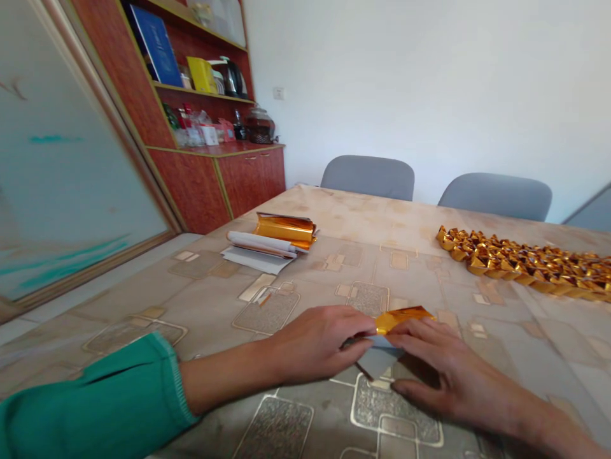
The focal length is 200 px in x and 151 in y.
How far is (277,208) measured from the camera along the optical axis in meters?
0.62

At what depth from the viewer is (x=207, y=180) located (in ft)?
4.33

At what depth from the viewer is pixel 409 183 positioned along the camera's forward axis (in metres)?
0.80

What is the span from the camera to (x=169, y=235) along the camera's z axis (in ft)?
5.54

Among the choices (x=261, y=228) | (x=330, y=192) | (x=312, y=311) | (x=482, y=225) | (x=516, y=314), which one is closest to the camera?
(x=312, y=311)

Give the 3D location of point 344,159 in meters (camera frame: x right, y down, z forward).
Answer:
(0.167, -0.399, 0.838)

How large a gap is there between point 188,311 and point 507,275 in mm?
550

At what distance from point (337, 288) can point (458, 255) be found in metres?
0.30

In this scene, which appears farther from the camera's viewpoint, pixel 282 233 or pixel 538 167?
pixel 538 167

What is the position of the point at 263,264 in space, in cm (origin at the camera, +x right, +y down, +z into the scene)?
(-7.3, 8.6, 39.6)

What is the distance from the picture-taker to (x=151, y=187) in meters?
1.46

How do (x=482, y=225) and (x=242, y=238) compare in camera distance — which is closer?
(x=242, y=238)

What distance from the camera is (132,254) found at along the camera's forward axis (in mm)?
1434

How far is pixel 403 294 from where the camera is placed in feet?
1.04

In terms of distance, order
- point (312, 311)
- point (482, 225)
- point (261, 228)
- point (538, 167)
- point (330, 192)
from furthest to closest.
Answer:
1. point (538, 167)
2. point (330, 192)
3. point (482, 225)
4. point (261, 228)
5. point (312, 311)

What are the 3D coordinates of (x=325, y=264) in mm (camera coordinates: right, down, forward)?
(41, 91, 392)

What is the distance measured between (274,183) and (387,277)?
1600 mm

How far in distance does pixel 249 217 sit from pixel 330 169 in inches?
19.14

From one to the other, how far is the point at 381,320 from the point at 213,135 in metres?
1.64

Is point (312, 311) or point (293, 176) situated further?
point (293, 176)

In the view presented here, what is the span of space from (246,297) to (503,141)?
209.7 cm

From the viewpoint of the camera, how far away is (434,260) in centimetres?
39.8

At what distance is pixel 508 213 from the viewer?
0.63 m
